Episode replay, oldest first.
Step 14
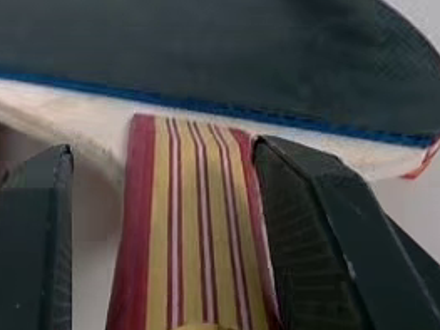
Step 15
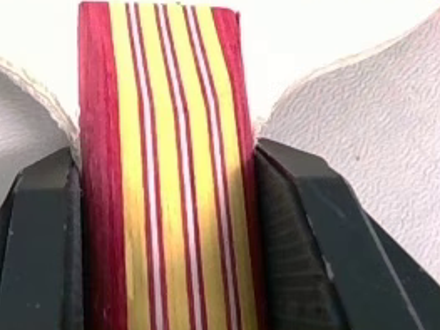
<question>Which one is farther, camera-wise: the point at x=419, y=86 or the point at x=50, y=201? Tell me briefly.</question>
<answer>Looks like the point at x=419, y=86.</answer>
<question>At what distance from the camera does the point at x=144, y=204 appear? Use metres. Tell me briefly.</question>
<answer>Approximately 0.084 m.</answer>
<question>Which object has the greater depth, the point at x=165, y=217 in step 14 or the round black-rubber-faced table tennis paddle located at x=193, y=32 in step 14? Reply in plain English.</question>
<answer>Probably the round black-rubber-faced table tennis paddle located at x=193, y=32 in step 14.</answer>
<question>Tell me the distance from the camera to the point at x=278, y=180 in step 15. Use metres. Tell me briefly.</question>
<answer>0.084 m or so.</answer>
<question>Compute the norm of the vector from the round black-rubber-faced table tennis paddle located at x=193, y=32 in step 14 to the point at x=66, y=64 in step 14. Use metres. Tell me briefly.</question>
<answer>About 0.033 m apart.</answer>
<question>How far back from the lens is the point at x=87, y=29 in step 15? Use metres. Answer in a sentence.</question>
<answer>I'd say 0.096 m.</answer>
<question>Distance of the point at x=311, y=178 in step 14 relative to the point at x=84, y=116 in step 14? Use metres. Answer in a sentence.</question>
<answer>It's about 0.063 m.</answer>
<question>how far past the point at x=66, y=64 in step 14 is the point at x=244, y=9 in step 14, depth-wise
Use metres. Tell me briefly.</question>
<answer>By about 0.031 m.</answer>
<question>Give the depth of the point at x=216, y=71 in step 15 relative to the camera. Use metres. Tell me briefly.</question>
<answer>0.097 m.</answer>
